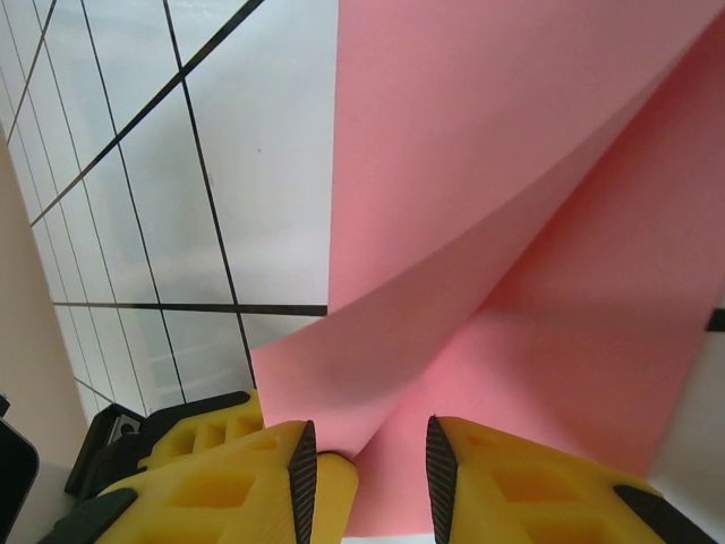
How big is the gap between the gripper tips and the pink paper at (479, 108)? Roughly is fine.
about 72 mm

